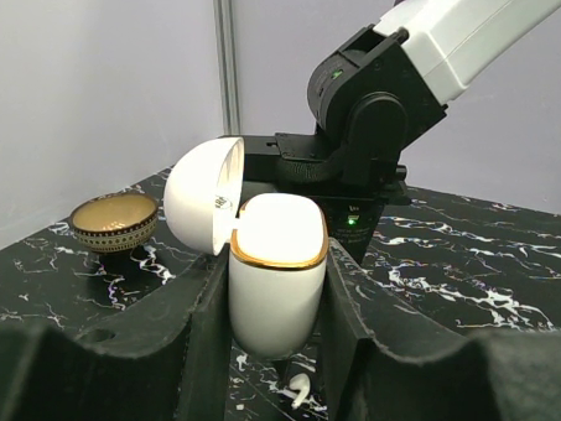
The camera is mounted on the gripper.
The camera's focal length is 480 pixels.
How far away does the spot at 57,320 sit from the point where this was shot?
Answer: Its depth is about 53.3 cm.
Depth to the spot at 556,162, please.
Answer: 74.5 cm.
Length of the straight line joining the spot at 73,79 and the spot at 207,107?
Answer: 31.7 cm
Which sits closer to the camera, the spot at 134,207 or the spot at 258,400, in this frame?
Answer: The spot at 258,400.
